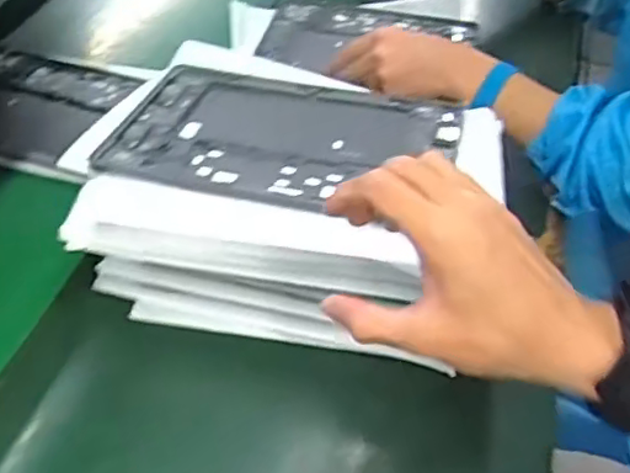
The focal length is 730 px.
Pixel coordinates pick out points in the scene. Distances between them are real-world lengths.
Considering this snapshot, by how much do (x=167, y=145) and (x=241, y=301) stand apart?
0.427ft

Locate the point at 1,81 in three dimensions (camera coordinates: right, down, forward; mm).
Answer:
(-356, -176, 822)

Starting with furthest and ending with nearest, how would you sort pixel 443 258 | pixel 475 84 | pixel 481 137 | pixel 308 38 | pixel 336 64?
pixel 308 38, pixel 336 64, pixel 475 84, pixel 481 137, pixel 443 258

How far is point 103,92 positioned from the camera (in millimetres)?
802

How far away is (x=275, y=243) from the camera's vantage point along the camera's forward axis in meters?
0.494

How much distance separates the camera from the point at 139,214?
0.517 metres

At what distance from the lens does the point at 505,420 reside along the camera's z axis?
0.478 metres

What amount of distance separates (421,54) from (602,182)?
19.6 cm

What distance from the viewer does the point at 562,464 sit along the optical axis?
1.137m

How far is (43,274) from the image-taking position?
1.940 ft

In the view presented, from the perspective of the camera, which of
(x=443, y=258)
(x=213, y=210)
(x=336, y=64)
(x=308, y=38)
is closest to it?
(x=443, y=258)

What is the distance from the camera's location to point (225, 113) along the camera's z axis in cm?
59.0

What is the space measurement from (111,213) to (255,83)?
0.181m

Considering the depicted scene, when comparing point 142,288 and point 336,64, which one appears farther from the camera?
point 336,64

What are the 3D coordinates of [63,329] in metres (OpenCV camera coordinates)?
(-0.192, 0.071, 0.557)

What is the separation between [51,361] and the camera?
21.22 inches

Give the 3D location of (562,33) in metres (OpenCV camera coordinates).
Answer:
(0.313, -0.255, 0.906)

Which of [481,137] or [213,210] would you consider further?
[481,137]

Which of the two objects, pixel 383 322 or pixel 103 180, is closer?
pixel 383 322

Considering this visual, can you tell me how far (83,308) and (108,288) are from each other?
0.96 inches

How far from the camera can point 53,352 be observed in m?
0.545

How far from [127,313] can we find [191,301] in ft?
0.177

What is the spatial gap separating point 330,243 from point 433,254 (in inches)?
4.89
